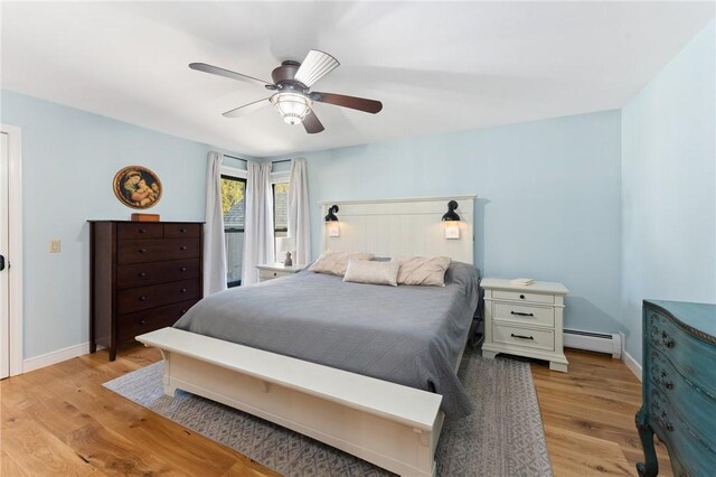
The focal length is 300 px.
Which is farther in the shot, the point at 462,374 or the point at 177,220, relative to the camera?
the point at 177,220

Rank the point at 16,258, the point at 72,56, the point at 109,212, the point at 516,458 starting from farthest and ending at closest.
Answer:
1. the point at 109,212
2. the point at 16,258
3. the point at 72,56
4. the point at 516,458

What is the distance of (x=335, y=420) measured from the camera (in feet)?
5.39

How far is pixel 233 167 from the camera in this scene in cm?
468

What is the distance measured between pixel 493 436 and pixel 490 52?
249cm

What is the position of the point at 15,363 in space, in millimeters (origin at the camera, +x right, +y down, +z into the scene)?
(-3036, 1105, 2623)

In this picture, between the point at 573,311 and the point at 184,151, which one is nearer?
the point at 573,311

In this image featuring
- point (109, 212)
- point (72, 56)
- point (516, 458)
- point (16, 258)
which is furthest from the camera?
point (109, 212)

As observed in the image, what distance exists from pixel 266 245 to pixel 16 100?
3.11 metres

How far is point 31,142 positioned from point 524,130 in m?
4.90

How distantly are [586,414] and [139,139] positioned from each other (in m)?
5.02

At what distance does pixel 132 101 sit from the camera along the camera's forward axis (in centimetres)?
280

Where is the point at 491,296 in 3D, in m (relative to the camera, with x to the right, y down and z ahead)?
(1.32, 0.57, 2.92)

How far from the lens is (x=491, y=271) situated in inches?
137

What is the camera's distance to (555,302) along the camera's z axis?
269cm

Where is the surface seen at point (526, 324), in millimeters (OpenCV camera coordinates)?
(1588, 807, 2793)

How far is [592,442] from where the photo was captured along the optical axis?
5.84 ft

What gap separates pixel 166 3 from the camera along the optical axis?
1578 millimetres

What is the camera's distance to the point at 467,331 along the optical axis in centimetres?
247

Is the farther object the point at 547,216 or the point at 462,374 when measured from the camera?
the point at 547,216

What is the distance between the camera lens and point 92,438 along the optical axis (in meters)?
1.85

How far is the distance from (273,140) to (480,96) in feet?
8.52

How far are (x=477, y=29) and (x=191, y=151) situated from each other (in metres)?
3.79
